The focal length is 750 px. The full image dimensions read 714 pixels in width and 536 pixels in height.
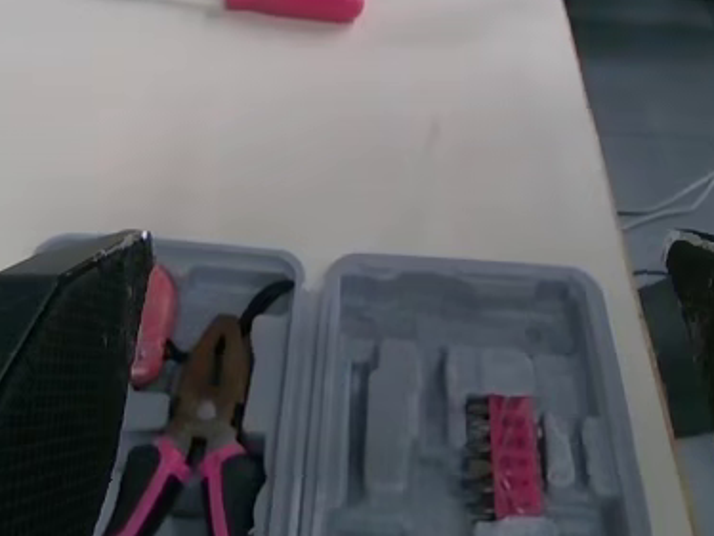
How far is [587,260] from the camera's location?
35.3 cm

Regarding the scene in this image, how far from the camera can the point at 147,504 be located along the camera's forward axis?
0.265 metres

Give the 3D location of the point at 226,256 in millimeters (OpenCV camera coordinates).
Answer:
(-58, -5, 330)

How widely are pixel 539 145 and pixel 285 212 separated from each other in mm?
144

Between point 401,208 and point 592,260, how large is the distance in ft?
0.305

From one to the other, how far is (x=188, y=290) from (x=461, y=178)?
0.150 metres

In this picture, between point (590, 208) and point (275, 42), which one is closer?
point (590, 208)

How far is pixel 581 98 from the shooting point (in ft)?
1.398

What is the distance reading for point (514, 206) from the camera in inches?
14.66

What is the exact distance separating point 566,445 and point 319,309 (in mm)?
112

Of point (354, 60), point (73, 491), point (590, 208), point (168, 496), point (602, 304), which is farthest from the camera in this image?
point (354, 60)

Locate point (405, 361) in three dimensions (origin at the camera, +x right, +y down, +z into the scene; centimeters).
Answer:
(1.9, 3.7, 30.7)

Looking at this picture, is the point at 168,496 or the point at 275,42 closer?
the point at 168,496

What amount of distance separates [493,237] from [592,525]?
0.449ft

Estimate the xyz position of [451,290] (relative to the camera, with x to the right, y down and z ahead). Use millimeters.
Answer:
(40, 9, 325)

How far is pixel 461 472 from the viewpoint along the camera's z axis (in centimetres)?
28.0

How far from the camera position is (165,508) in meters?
0.267

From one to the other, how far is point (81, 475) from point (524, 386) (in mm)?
242

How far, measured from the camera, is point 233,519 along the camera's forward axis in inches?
10.44

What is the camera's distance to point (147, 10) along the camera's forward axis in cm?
45.4

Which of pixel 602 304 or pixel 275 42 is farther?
pixel 275 42

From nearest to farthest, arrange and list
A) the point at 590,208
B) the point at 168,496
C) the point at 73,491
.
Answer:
the point at 73,491
the point at 168,496
the point at 590,208

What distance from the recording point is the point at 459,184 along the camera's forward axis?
380mm
